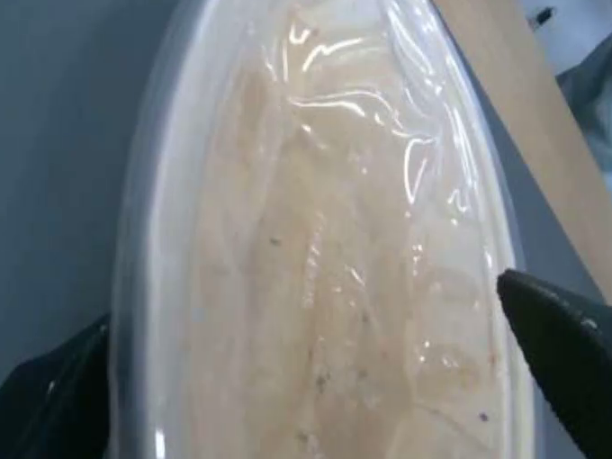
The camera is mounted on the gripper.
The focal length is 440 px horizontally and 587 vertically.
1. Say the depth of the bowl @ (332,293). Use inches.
It's 6.7 inches away.
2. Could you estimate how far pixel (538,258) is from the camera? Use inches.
It's about 15.5 inches away.
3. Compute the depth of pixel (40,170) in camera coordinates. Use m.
Pixel (40,170) sits about 0.112 meters away.
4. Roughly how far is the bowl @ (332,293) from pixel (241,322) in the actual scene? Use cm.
Around 4.1 centimeters, point to point.
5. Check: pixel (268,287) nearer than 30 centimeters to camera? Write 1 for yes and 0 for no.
1
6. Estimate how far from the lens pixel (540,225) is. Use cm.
About 42.3 centimeters.
